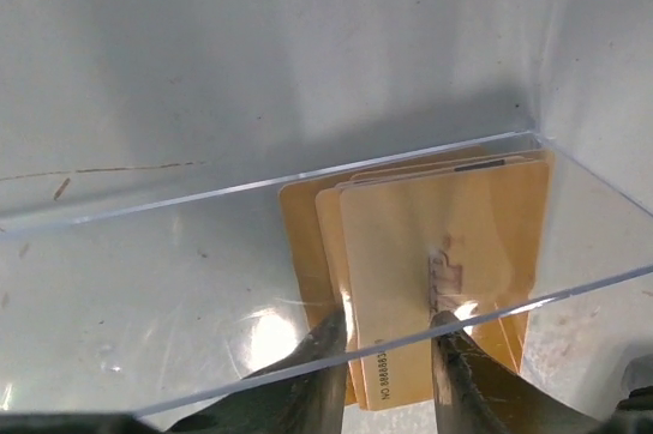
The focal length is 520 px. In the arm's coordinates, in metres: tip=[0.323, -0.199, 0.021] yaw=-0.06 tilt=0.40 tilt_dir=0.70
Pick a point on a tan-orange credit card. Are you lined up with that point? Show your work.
Tan-orange credit card: pixel (447, 222)
Spot straight below the gripper: (383, 315)
Offset right in the image ≈ 0.019 m
Offset up in the image ≈ 0.027 m
Image right, in the arm's axes = (cos(yaw), sin(yaw)) = (cos(-0.06), sin(-0.06)) = (0.998, -0.060)
Image up, in the arm's axes = (-sin(yaw), cos(yaw)) = (0.060, 0.998)
Move = offset right × image right + offset up × image up = 0.019 × (0.998, -0.060) + 0.027 × (0.060, 0.998) = (0.021, 0.026) m
New position = tip + move = (0.323, -0.199) + (0.021, 0.026) = (0.344, -0.173) m
Distance to move = √(0.021² + 0.026²) = 0.033 m
Lined up (within 0.02 m)? 0.033 ≥ 0.02, so no
